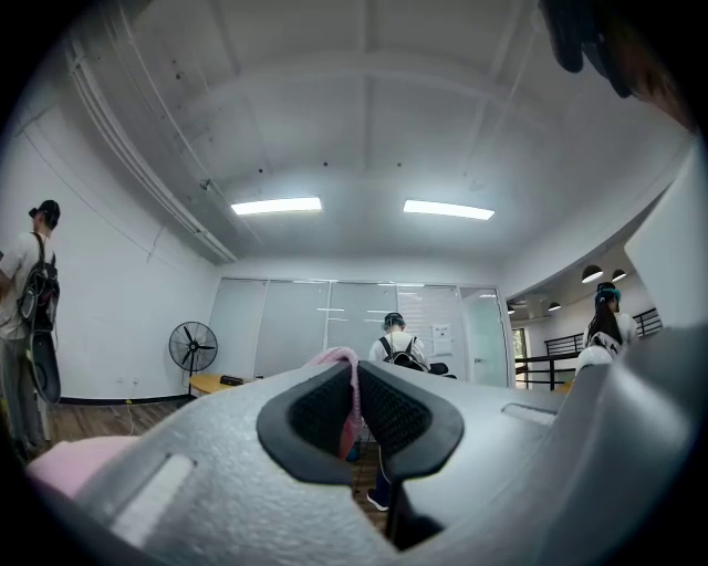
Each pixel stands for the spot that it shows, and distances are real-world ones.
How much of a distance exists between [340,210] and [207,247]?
8.900ft

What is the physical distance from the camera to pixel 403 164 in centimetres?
212.3

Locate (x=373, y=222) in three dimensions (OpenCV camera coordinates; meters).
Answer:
(0.385, -1.167, 3.196)

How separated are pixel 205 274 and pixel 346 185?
3081 millimetres

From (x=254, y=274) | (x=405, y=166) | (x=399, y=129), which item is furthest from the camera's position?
(x=254, y=274)

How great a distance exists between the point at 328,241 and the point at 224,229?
2.212 m

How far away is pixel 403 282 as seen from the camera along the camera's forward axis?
2765mm

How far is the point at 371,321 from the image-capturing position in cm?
252.5

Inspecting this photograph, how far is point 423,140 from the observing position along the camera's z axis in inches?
69.82

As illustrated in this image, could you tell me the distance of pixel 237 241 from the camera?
314.6 centimetres

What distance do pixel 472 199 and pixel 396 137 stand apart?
1797mm

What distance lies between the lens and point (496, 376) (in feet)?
7.213

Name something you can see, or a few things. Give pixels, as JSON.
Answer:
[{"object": "clothing", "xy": [354, 425]}]

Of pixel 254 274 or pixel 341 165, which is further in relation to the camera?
pixel 254 274

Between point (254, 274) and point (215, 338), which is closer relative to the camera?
point (215, 338)

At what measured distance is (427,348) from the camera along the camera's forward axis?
2.287 meters

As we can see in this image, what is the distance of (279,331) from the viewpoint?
2441 mm

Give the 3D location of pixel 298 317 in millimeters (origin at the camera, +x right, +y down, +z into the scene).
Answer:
(-886, 584, 2533)
